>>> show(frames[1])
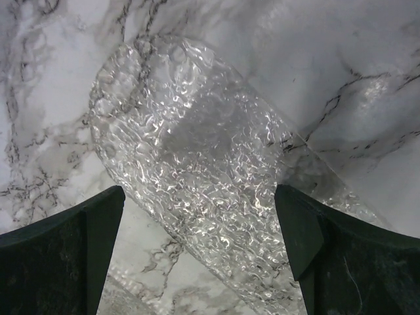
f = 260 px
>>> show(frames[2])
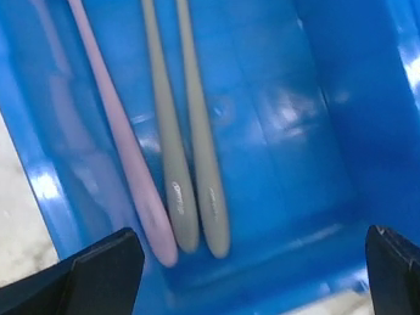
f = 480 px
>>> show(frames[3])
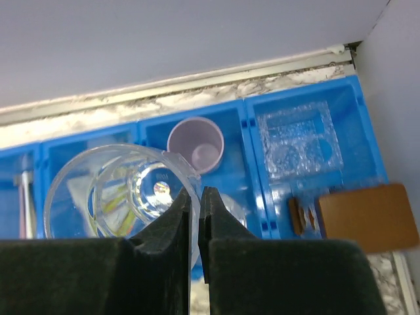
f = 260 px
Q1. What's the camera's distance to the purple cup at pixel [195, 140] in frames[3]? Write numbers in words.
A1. Thirty-nine centimetres.

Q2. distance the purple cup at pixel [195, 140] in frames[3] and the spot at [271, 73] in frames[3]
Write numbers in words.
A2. Twenty-one centimetres.

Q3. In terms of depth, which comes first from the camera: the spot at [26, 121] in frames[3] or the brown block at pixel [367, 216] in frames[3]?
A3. The brown block at pixel [367, 216] in frames[3].

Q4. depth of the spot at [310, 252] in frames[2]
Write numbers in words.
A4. Twenty-seven centimetres.

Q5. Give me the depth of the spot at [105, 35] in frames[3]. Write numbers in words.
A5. Thirty-seven centimetres.

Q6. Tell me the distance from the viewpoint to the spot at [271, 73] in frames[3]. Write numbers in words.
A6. Forty-eight centimetres.

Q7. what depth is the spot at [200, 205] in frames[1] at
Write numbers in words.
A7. Eighteen centimetres.

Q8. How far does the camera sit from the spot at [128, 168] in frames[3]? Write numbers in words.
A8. Seventeen centimetres.

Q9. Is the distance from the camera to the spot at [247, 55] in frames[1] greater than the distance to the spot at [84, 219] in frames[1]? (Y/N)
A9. Y.

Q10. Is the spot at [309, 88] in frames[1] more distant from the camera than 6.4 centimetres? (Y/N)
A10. Y.

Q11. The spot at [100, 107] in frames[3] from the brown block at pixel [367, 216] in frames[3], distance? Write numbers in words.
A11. Forty-eight centimetres.

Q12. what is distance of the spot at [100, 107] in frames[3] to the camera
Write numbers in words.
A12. Fifty-one centimetres.

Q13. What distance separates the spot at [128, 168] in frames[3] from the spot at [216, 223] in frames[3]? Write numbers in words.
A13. Ten centimetres.

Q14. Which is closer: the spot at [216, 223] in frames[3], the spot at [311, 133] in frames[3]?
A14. The spot at [216, 223] in frames[3].

